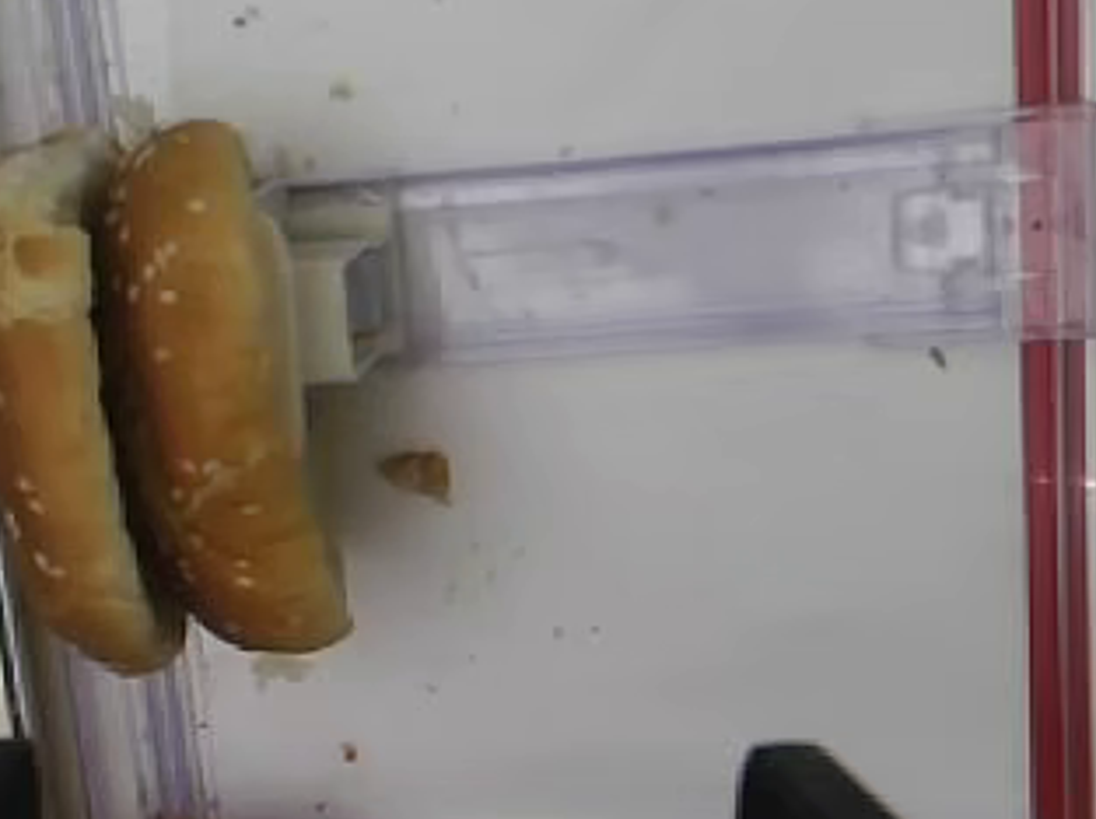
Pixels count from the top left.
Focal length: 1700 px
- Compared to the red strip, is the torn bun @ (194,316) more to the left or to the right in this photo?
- left
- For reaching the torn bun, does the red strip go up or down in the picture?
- up
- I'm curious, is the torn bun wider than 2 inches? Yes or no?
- no
